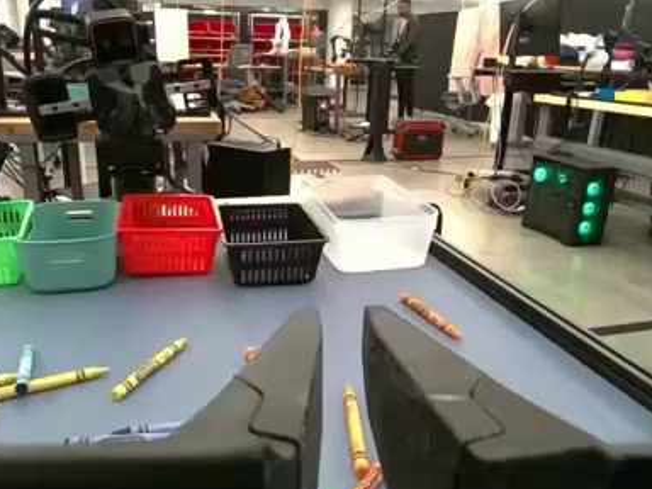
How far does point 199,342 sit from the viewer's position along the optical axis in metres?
0.473

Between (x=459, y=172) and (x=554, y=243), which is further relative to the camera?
(x=459, y=172)

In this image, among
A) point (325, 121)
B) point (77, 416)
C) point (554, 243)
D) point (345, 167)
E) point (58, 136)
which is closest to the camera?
point (77, 416)

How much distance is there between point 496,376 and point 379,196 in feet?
1.311

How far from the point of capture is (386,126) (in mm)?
5417

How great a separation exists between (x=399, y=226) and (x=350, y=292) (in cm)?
10.1

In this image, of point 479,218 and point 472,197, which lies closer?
point 479,218

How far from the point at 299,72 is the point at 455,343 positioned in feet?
16.428

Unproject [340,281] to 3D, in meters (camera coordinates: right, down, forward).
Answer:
(0.015, 0.040, 0.616)

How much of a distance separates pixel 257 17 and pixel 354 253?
4.938 m

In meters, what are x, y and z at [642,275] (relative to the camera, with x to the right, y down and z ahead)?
(1.664, 0.165, 3.023)

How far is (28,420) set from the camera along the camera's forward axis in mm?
360

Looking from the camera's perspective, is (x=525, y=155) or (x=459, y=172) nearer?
(x=525, y=155)

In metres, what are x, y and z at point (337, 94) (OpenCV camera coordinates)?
(0.098, -1.441, 5.330)

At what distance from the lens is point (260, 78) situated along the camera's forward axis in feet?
17.319

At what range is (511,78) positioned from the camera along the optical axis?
13.069ft

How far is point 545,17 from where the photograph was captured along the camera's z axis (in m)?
3.809

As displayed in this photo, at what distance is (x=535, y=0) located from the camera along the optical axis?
150.03 inches

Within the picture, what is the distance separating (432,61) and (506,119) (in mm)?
1356

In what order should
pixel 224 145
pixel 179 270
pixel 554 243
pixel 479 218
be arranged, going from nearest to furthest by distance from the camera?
1. pixel 179 270
2. pixel 224 145
3. pixel 554 243
4. pixel 479 218

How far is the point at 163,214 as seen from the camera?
0.706 m

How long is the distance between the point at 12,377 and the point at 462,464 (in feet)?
1.394

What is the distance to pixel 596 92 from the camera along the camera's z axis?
3.559 metres
